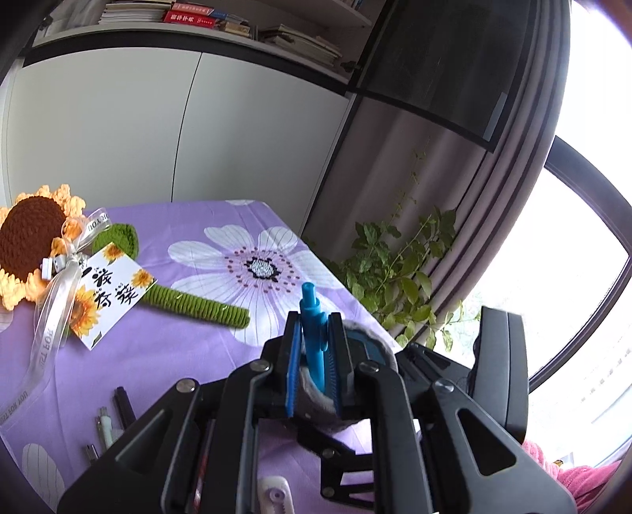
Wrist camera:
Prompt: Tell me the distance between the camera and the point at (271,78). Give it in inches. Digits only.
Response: 20.1

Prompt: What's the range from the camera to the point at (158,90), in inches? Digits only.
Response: 14.1

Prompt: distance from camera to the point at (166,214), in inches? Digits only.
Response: 13.8

